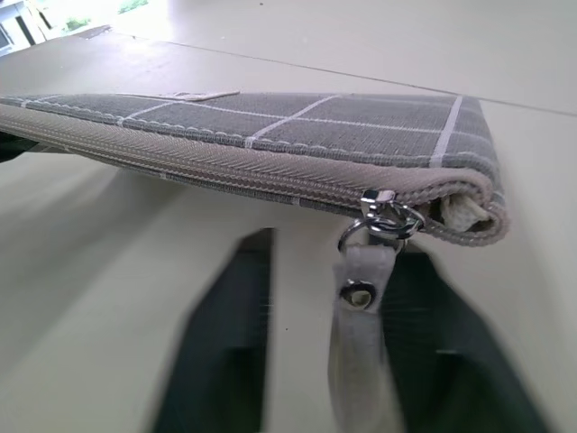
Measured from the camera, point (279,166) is 8.0 cm away.
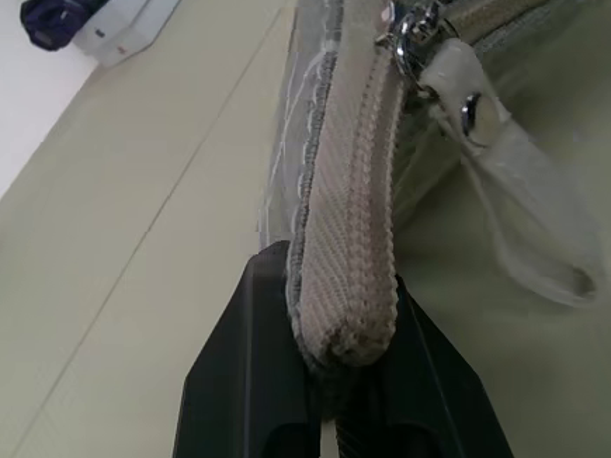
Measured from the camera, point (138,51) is 51.9 cm away.
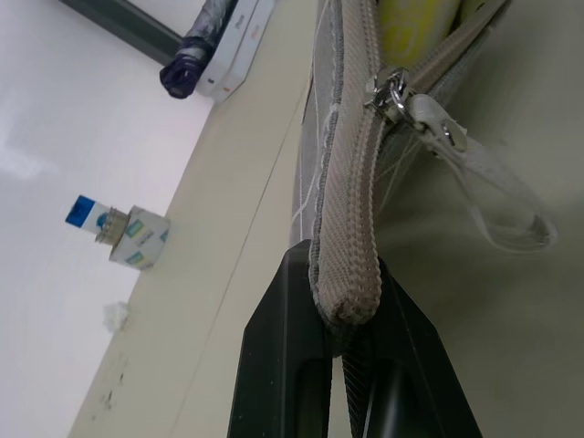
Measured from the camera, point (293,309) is 6.3 cm away.
